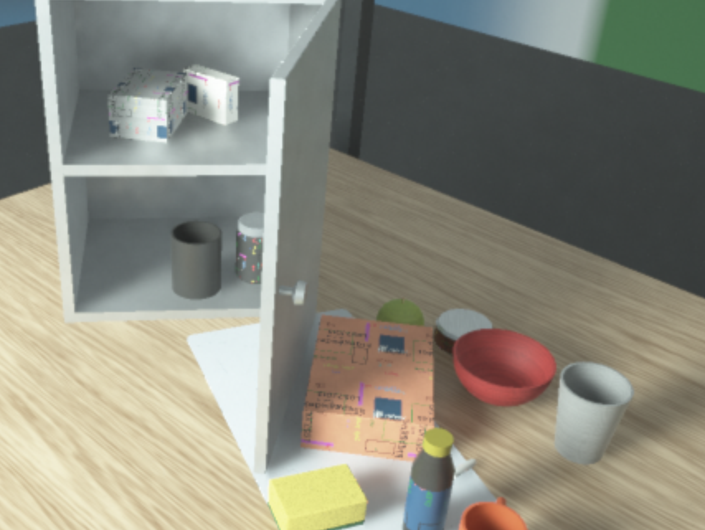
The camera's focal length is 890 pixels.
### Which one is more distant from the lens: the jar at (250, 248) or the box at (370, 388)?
The jar

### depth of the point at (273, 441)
Approximately 106.6 cm

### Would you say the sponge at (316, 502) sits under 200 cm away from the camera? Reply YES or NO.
YES

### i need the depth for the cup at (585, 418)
Approximately 107.1 cm

